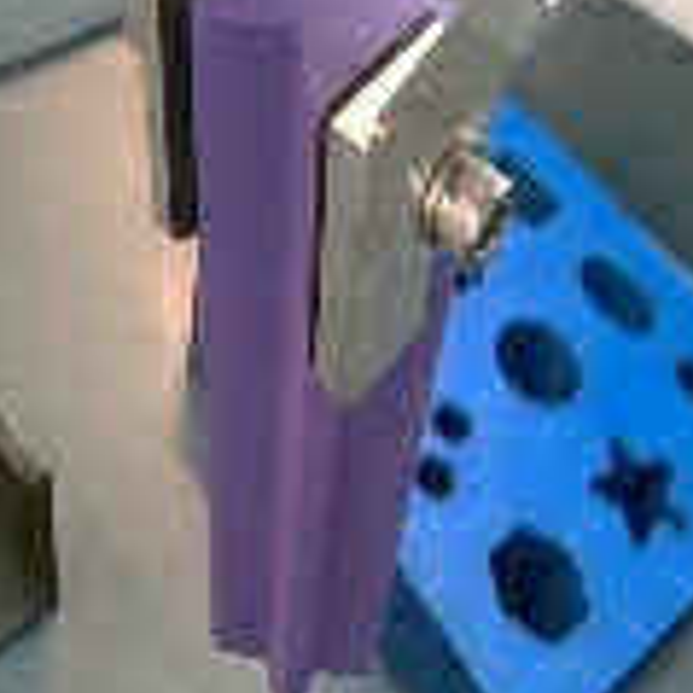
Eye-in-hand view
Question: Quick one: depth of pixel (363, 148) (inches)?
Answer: 4.4 inches.

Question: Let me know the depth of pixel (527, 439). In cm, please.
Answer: 42.6 centimetres.

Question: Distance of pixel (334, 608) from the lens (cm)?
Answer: 20.8 centimetres.

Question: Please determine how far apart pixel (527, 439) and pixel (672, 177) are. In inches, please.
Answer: 9.1 inches.

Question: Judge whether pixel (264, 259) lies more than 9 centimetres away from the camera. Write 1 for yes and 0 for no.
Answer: 1

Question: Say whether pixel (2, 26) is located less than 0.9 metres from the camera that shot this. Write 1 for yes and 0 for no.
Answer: 1

